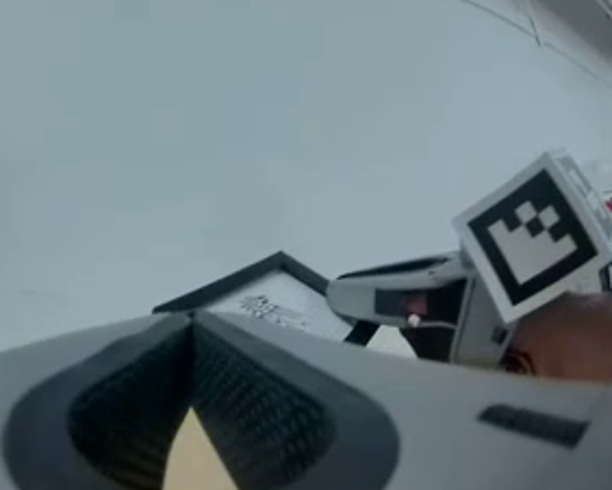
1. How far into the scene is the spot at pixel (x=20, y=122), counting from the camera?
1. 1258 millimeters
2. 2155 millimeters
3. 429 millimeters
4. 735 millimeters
3
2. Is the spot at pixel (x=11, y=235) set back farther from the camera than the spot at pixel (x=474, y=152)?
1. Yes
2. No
2
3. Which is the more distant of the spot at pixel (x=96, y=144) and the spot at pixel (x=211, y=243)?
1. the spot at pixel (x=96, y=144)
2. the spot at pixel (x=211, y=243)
2
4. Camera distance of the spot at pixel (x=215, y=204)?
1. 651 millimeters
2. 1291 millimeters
1
